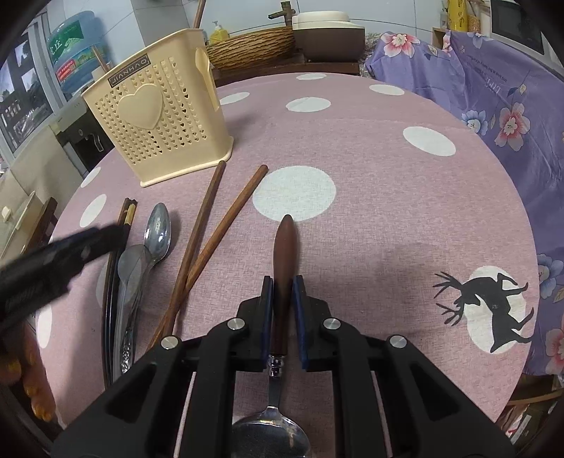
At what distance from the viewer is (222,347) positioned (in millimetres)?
62

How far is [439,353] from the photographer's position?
0.086 meters

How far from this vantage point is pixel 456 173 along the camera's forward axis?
166mm

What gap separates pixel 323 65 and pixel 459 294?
71.6cm

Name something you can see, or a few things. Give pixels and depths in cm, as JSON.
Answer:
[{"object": "pink dotted tabletop", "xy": [370, 218], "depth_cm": 15.3}, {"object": "spoon", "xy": [286, 254], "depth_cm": 14.0}]

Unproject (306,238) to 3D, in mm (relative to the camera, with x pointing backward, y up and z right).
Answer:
(-153, -8, 17)

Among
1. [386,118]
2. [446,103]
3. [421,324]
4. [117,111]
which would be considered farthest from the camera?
[446,103]

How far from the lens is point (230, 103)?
14.83 inches

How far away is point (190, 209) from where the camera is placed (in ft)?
0.639

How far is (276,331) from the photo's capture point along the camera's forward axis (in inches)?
4.36

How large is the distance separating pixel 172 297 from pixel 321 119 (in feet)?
0.872

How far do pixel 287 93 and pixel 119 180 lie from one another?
1.114 feet

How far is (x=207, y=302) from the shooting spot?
13.5cm

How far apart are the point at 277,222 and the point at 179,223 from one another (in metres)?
0.095

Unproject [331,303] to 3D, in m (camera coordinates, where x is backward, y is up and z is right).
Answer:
(-0.121, -0.045, 0.029)

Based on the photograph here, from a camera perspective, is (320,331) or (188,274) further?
(188,274)

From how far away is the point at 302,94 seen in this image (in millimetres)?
338

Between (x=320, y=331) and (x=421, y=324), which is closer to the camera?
(x=320, y=331)
